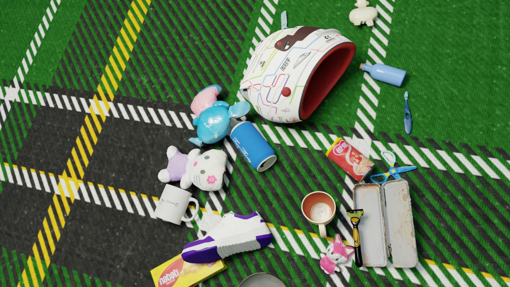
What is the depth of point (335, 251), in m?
0.920
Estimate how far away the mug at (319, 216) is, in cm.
95.7
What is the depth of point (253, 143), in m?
1.042
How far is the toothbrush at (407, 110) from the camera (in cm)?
104.0
